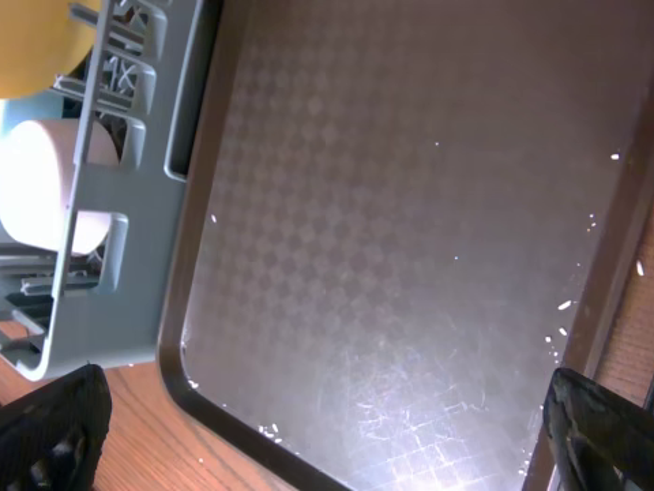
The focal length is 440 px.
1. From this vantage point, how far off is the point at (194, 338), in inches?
about 14.4 inches
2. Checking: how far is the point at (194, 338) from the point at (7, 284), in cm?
about 23.3 centimetres
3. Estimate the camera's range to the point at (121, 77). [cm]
about 30.3 centimetres
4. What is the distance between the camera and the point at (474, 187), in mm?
about 252 millimetres
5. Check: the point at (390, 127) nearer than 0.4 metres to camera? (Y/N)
Y
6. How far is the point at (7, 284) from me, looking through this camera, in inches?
about 17.5 inches
